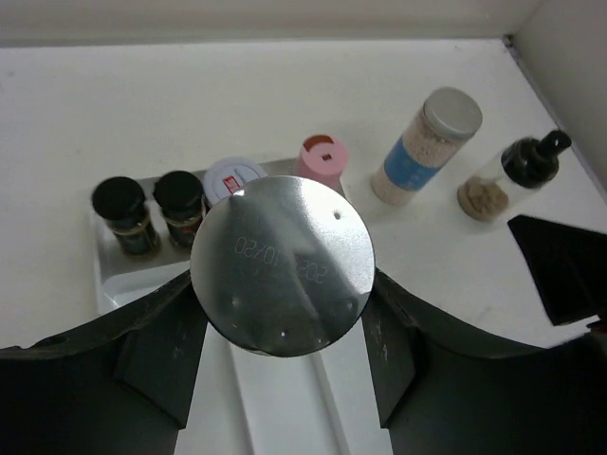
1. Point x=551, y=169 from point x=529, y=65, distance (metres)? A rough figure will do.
0.42 m
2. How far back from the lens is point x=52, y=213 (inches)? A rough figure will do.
15 in
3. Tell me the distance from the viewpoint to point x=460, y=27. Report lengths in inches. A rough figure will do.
26 in
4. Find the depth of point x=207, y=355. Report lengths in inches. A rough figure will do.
14 in
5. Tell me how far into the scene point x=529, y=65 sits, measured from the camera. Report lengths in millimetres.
703 mm
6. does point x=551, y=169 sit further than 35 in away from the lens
nope
